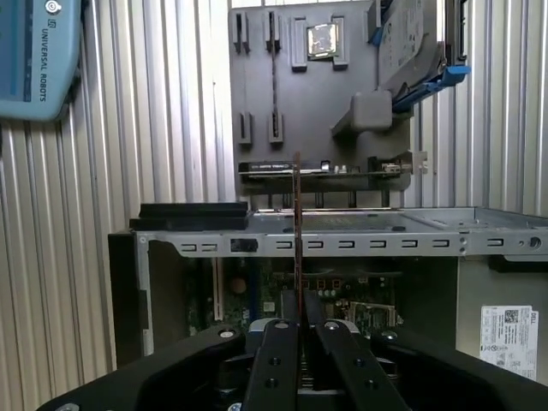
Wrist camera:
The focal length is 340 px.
Please tell me the depth of point (305, 75) as seen from the camera.
About 38.4 cm from the camera.
Where along the depth axis is point (519, 387), counting from the camera?
8.0 cm.
Is point (289, 198) or is point (223, 249) the farther one from the camera?
Point (289, 198) lies farther out.
Say which is nearer to the lens: point (473, 169) or point (532, 374).
Point (532, 374), it seems.
If you measured straight from point (289, 198) to point (305, 75) with a ruler, what would you get?
Around 14.2 cm, point to point.
Between point (223, 249) and point (473, 169), what's the distance?
About 31.9 cm, straight-line.
Find the distance between point (187, 326) and the camera.
39.9 cm.
